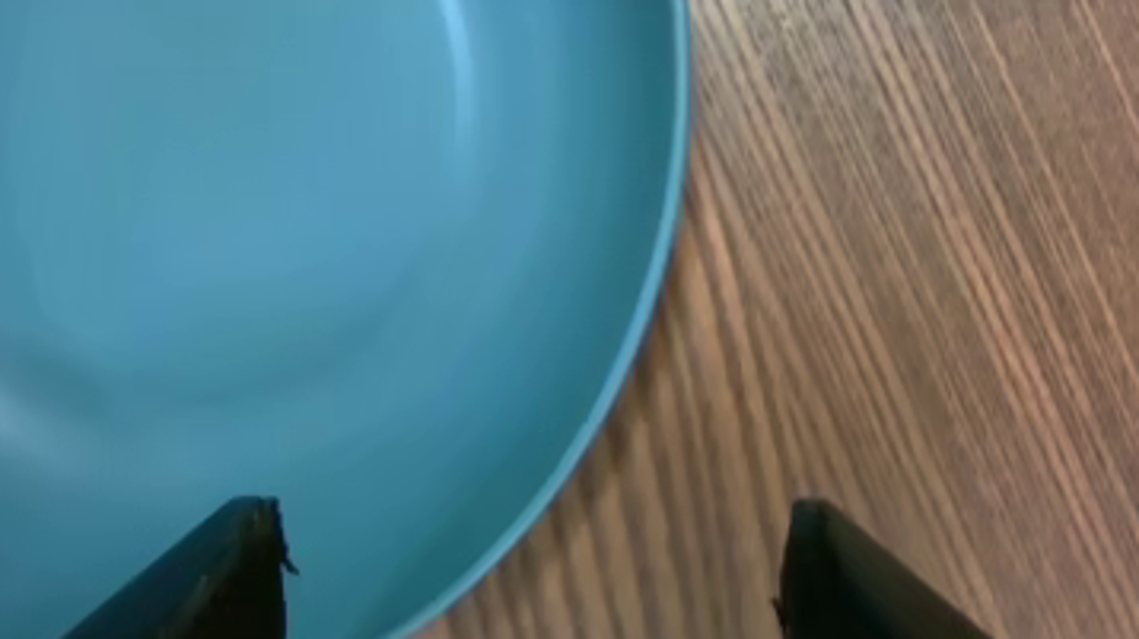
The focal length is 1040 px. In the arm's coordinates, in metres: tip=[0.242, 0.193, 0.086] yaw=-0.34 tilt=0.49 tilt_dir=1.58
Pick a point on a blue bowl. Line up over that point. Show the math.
Blue bowl: at (109, 1)
Where the gripper would land: (608, 407)
Gap right in the picture ≈ -0.105 m
Gap up in the picture ≈ 0.070 m
Picture right, in the arm's axes = (cos(yaw), sin(yaw)) = (cos(-0.34), sin(-0.34)) = (0.943, -0.333)
Picture up, in the arm's axes = (-sin(yaw), cos(yaw)) = (0.333, 0.943)
Move = gap right × picture right + gap up × picture up = -0.105 × (0.943, -0.333) + 0.070 × (0.333, 0.943) = (-0.076, 0.101) m
Goal = tip + move = (0.242, 0.193) + (-0.076, 0.101) = (0.166, 0.294) m
Distance to move = √((-0.076)² + 0.101²) = 0.126 m
Lined up before moving (within 0.02 m)? 0.126 ≥ 0.02, so no
